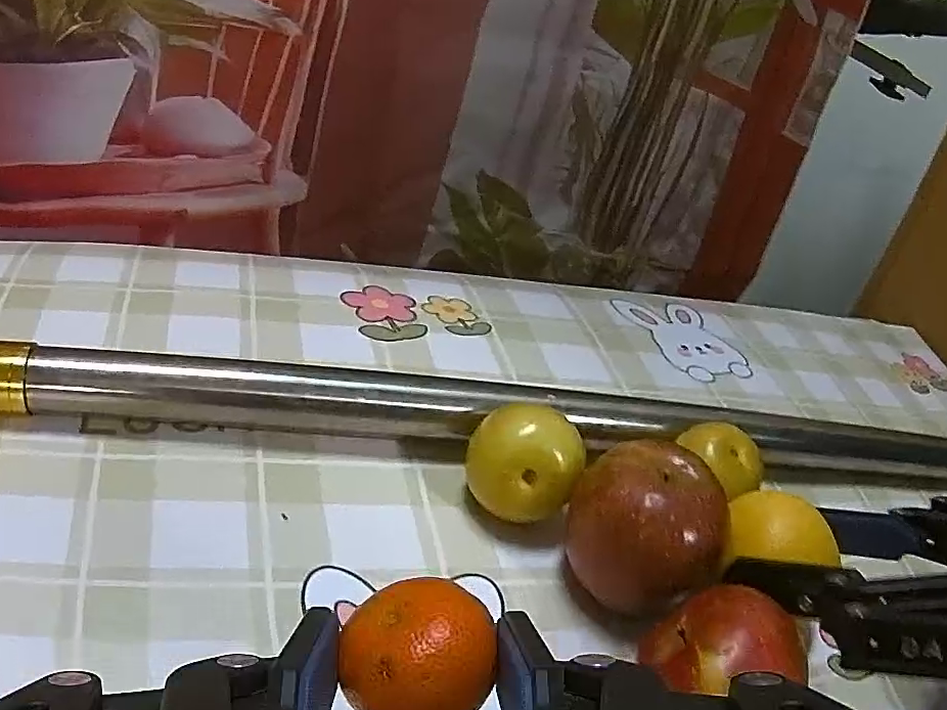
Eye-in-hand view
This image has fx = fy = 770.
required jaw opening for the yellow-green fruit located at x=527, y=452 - 43 mm.
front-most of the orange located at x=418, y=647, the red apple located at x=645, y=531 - The orange.
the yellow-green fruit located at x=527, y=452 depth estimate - 290 mm.
